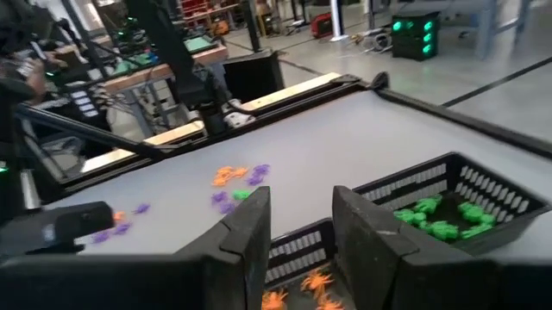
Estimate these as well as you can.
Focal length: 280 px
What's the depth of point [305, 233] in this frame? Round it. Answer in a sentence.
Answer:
The camera is separated from point [305, 233] by 0.30 metres.
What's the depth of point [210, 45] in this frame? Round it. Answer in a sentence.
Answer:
The camera is separated from point [210, 45] by 1.93 metres.
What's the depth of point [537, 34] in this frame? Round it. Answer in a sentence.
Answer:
The camera is separated from point [537, 34] by 3.04 metres.
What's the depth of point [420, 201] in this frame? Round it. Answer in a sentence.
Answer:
The camera is separated from point [420, 201] by 0.35 metres.
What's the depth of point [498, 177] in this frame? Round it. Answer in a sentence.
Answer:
The camera is separated from point [498, 177] by 0.29 metres.
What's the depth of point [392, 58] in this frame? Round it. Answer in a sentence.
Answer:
The camera is separated from point [392, 58] by 3.53 metres.
